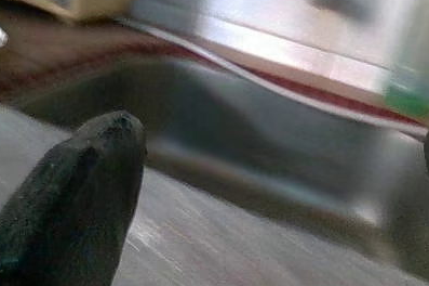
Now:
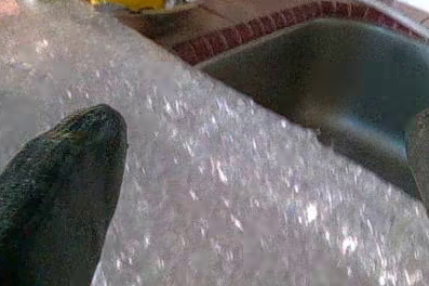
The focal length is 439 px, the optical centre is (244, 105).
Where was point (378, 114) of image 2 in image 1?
[198, 138]
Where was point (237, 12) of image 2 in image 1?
[47, 56]
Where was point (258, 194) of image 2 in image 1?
hidden
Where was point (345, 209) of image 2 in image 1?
hidden
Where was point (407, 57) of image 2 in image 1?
[213, 86]
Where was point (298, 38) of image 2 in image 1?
[114, 77]
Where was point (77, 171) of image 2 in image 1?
on the gripper
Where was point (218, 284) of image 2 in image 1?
hidden
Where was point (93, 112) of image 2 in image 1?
on the gripper
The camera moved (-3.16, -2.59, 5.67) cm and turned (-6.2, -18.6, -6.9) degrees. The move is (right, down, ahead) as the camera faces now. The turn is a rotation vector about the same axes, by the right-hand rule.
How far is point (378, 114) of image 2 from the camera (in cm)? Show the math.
Match in image 1: (198, 138)
Lens distortion: small
With the camera's turn undone = (198, 138) rotated by (6.2, 18.6, 6.9) degrees = (341, 93)
Disparity in x = 341 − 378 = -37 px
Pixels from centre = 341 − 244 = 97 px
Depth = (focal length × move right − pixels from centre × move ahead) ÷ disparity = (439 × (-3.16) − 97 × 5.67) ÷ (-37) = (-1387.24 − 549.99) ÷ (-37) = -1937.23 ÷ (-37) = 52.4 cm
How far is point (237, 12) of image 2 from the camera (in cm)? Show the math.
Match in image 1: (47, 56)
Lens distortion: small
With the camera's turn undone = (47, 56) rotated by (6.2, 18.6, 6.9) degrees = (208, -1)
Disparity in x = 208 − 237 = -29 px
Pixels from centre = 208 − 244 = -36 px
Depth = (focal length × move right − pixels from centre × move ahead) ÷ disparity = (439 × (-3.16) − (-36) × 5.67) ÷ (-29) = (-1387.24 − (-204.12)) ÷ (-29) = -1183.12 ÷ (-29) = 40.8 cm
